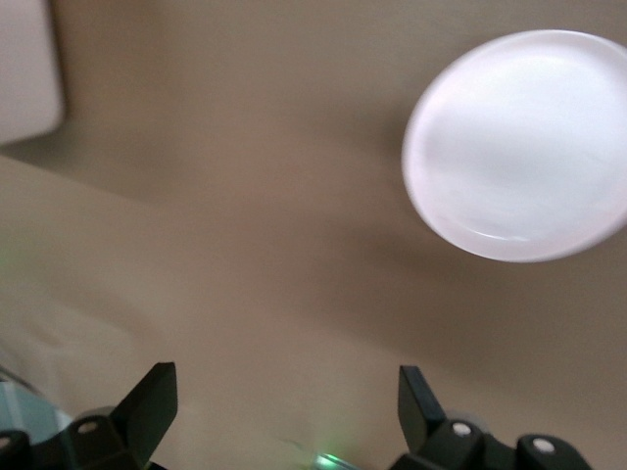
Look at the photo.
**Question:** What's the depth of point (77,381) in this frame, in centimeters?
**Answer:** 72.3 cm

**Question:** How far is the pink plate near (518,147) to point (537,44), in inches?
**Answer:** 3.0 in

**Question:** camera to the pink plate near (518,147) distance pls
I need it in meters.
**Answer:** 0.316 m

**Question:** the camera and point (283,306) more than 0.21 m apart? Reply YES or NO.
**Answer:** YES

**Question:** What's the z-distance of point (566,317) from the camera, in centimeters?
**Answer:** 35.7 cm

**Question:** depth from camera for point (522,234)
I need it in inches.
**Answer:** 13.5 in

